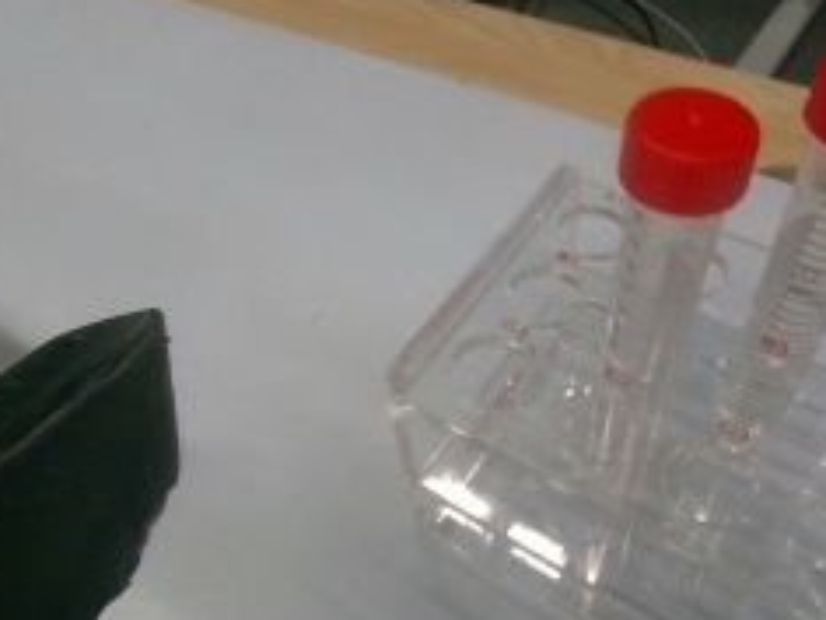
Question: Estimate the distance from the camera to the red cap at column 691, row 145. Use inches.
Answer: 4.5

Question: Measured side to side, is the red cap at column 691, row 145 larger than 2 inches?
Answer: no

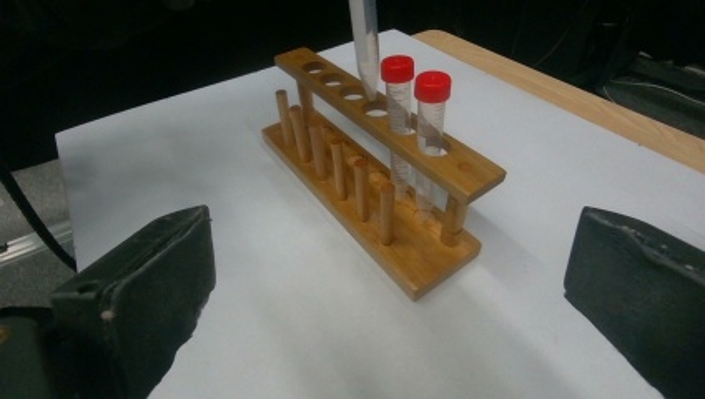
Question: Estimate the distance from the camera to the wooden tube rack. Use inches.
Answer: 10.6

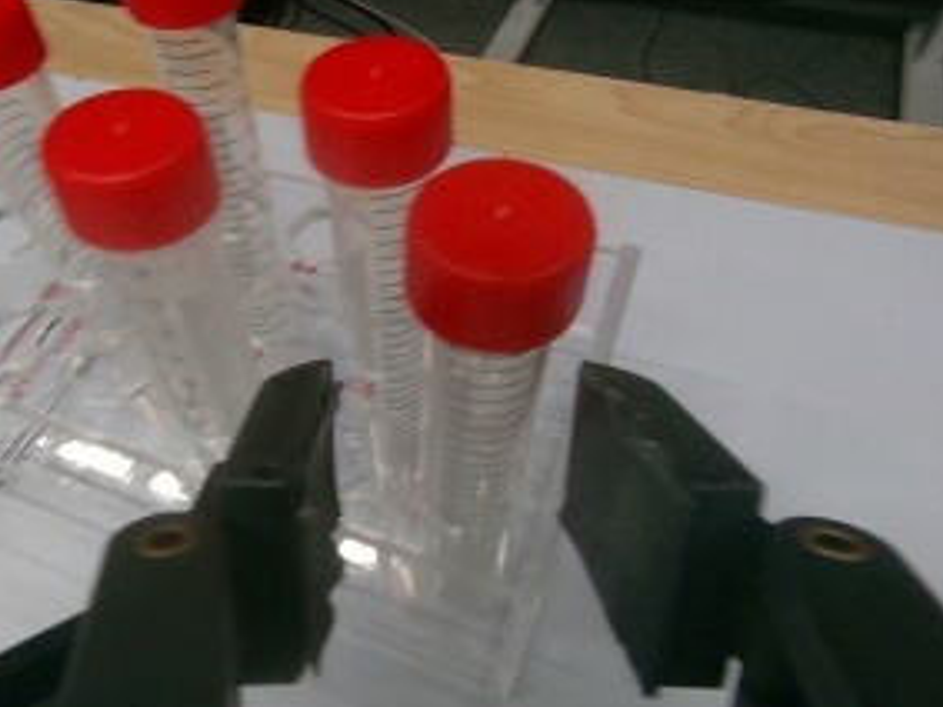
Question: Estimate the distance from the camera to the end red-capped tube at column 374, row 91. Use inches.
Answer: 3.6

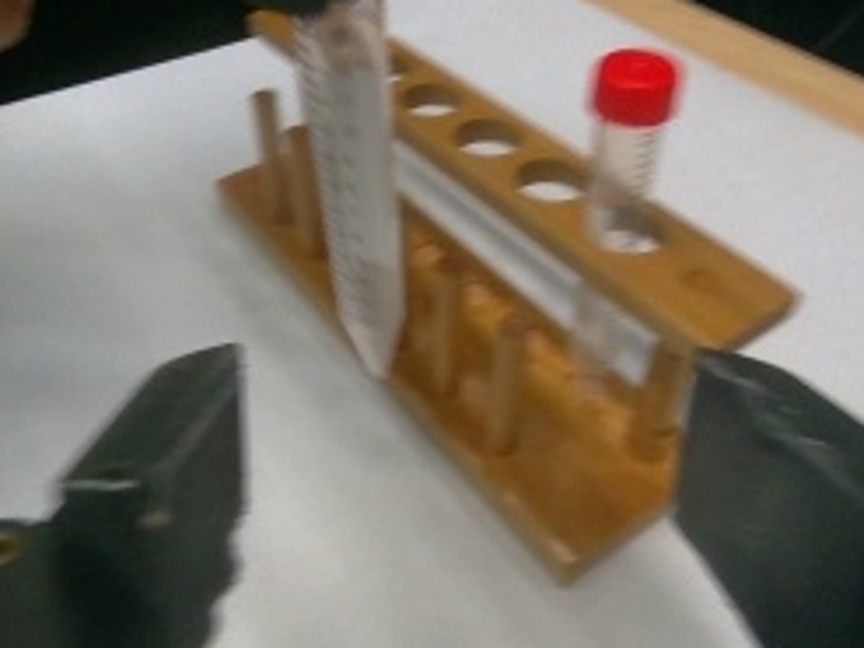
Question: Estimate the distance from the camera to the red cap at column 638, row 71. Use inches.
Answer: 7.1

